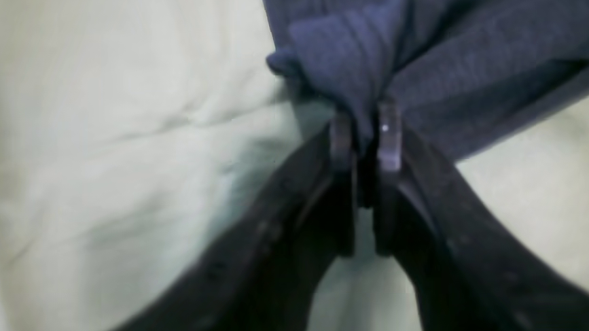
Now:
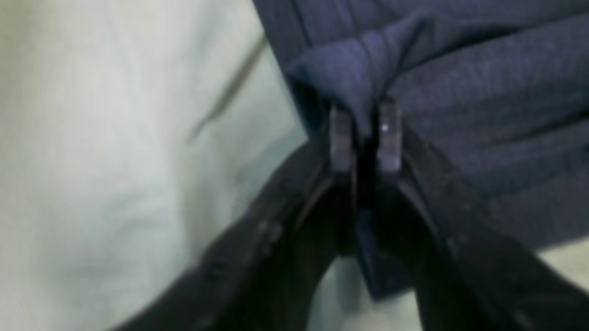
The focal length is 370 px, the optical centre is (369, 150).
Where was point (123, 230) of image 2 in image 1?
out of view
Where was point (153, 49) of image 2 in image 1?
out of view
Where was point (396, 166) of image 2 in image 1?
on the gripper
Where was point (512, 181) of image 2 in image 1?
out of view
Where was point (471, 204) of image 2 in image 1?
on the gripper
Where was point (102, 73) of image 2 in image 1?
out of view
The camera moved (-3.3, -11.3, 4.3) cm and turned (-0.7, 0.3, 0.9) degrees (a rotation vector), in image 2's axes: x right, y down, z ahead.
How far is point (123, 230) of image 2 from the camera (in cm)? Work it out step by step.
In image 1: out of view, so can't triangulate
Depth by eye: about 14.7 cm
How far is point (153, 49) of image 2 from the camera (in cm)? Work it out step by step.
In image 1: out of view, so can't triangulate
Depth by eye: about 15.5 cm
